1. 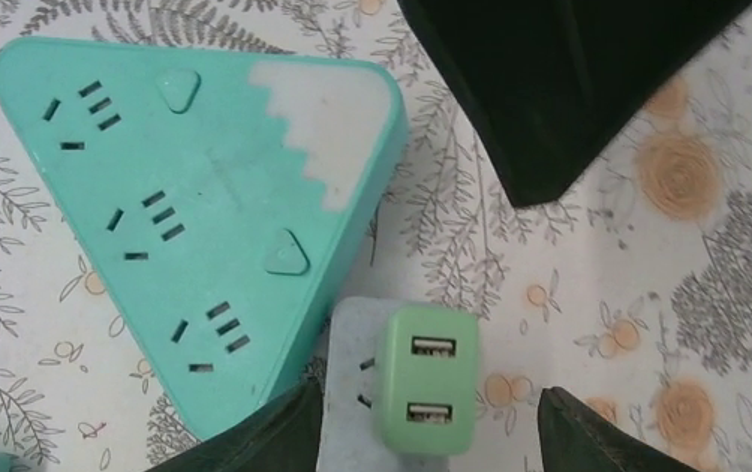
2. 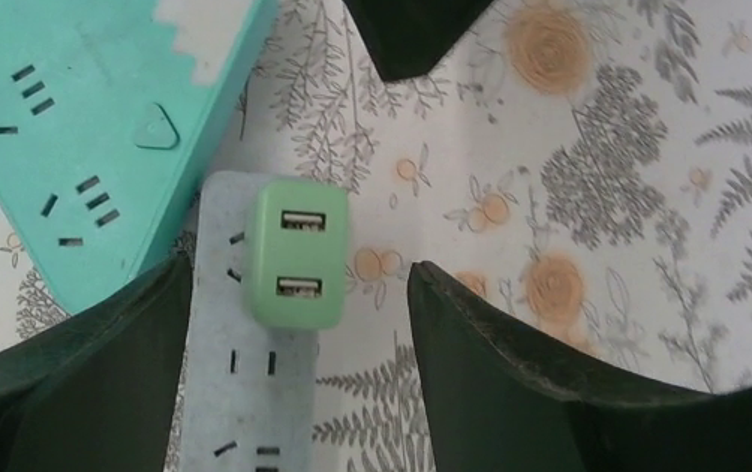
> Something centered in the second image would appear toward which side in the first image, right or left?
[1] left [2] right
[2]
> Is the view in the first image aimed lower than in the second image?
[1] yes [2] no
[2]
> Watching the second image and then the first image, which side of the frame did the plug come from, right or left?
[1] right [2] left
[2]
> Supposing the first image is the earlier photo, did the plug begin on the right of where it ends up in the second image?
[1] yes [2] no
[1]
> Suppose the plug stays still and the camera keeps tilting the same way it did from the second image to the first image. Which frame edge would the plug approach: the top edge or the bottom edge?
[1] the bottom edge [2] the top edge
[1]
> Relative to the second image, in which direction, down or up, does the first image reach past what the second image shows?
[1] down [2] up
[2]
